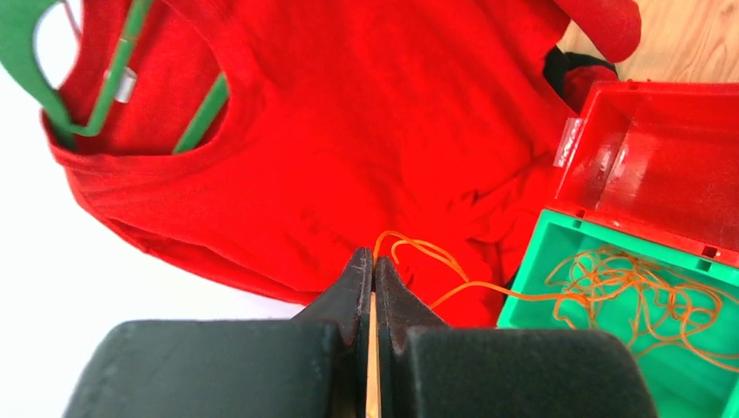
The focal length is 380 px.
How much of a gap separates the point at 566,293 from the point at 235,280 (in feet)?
1.246

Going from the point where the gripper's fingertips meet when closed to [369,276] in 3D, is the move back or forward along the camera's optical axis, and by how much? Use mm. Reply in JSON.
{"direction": "back", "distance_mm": 35}

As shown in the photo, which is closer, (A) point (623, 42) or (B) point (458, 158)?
(A) point (623, 42)

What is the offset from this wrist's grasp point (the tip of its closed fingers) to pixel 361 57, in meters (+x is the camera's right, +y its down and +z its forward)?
(-0.011, -0.136, 0.134)

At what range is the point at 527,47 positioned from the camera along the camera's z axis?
0.916ft

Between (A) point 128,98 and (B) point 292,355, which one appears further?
(A) point 128,98

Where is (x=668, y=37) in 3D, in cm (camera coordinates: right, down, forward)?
(28.1, -16.8, 35.7)

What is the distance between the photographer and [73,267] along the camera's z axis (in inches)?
15.85

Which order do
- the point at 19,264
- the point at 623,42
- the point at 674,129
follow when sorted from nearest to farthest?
1. the point at 623,42
2. the point at 674,129
3. the point at 19,264

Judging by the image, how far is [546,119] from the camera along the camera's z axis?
13.10 inches

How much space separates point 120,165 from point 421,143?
0.269 metres

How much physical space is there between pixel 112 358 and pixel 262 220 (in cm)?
39.9

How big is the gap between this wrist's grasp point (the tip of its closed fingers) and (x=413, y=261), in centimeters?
32.9

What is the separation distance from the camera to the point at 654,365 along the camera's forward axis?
320 millimetres

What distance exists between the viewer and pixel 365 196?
0.425 meters

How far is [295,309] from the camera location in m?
0.578

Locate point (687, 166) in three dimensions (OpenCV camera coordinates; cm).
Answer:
(27.4, -4.1, 32.7)

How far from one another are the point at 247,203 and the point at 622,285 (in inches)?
14.76

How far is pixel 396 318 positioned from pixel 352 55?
0.804 feet

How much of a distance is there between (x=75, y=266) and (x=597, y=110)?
1.793ft

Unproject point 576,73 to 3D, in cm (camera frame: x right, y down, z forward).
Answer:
(21.5, -15.0, 40.0)

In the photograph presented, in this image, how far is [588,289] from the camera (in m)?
0.366

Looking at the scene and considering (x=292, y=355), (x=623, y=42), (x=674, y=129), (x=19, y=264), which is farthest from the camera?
(x=19, y=264)

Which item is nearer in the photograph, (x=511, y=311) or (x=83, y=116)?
(x=83, y=116)

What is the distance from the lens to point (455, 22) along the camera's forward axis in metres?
0.251

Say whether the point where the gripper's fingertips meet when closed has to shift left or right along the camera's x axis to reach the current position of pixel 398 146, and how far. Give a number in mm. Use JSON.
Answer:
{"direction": "right", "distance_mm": 23}

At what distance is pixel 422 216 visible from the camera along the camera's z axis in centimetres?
47.1
